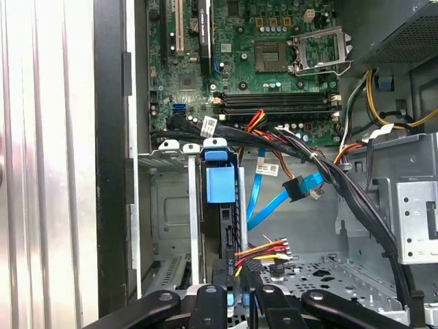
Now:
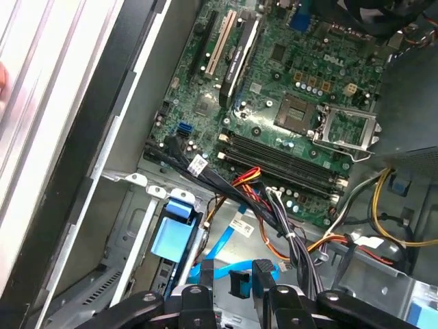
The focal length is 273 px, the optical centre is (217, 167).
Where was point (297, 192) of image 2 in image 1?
[301, 123]
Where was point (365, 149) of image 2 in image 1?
[344, 60]
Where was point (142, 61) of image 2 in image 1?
[131, 40]
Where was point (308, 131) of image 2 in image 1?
[288, 67]
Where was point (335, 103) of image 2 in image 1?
[301, 33]
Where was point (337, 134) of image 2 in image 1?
[314, 60]
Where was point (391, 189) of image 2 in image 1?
[379, 89]
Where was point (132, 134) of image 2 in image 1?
[138, 125]
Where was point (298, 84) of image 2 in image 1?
[262, 29]
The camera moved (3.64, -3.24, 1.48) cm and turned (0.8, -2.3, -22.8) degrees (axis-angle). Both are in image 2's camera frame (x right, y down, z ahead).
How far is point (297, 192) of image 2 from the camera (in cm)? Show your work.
Match in image 1: (301, 123)
Lens distortion: small
With the camera's turn undone = (301, 123) rotated by (-0.8, 2.3, 22.8) degrees = (323, 165)
Parallax in y = 165 - 192 = -27 px
Pixels from centre = 165 - 167 = -2 px
Depth = (focal length * move down - pixels from centre * move ahead) / parallax = (273 * (-3.24) - (-2) * 1.48) / (-27) = (-884.52 - (-2.96)) / (-27) = -881.56 / (-27) = 32.7 cm
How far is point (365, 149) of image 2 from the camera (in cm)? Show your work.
Match in image 1: (344, 60)
Lens distortion: small
With the camera's turn undone = (344, 60) rotated by (-0.8, 2.3, 22.8) degrees = (388, 123)
Parallax in y = 123 - 149 = -26 px
Pixels from centre = 123 - 167 = -44 px
Depth = (focal length * move down - pixels from centre * move ahead) / parallax = (273 * (-3.24) - (-44) * 1.48) / (-26) = (-884.52 - (-65.12)) / (-26) = -819.4 / (-26) = 31.5 cm
